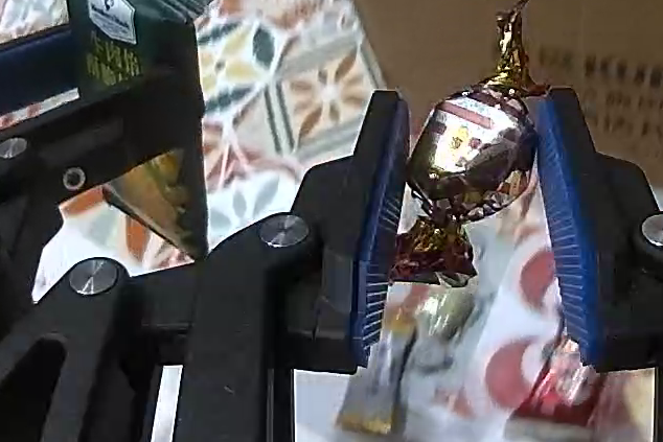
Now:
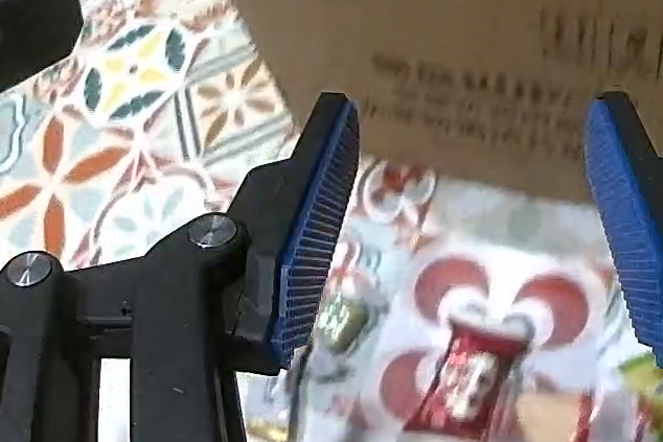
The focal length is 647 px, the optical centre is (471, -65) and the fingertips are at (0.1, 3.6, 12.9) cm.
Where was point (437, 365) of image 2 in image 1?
[545, 352]
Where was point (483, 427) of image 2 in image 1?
[591, 413]
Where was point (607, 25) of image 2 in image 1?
out of view
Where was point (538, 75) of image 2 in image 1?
[660, 59]
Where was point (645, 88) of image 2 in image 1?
out of view
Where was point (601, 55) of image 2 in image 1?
out of view
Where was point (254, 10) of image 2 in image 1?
out of view
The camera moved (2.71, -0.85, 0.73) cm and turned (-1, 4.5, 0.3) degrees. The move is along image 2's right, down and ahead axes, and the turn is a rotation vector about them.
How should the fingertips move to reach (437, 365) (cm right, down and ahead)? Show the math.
In image 1: (545, 352)
Lens distortion: too large to triangulate
Depth by eye ≈ 22.6 cm
Right of the camera ≈ -1.4 cm
Down from the camera ≈ 17.9 cm
Offset = (right, down, depth) − fingertips = (-1.4, 17.9, 22.6) − (0.1, 3.6, 12.9) = (-1.5, 14.3, 9.7) cm
Between the fingers? no
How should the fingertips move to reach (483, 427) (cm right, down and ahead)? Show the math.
In image 1: (591, 413)
Lens distortion: too large to triangulate
Depth by eye ≈ 19.6 cm
Right of the camera ≈ 0.5 cm
Down from the camera ≈ 19.0 cm
Offset = (right, down, depth) − fingertips = (0.5, 19.0, 19.6) − (0.1, 3.6, 12.9) = (0.4, 15.4, 6.7) cm
Between the fingers? no
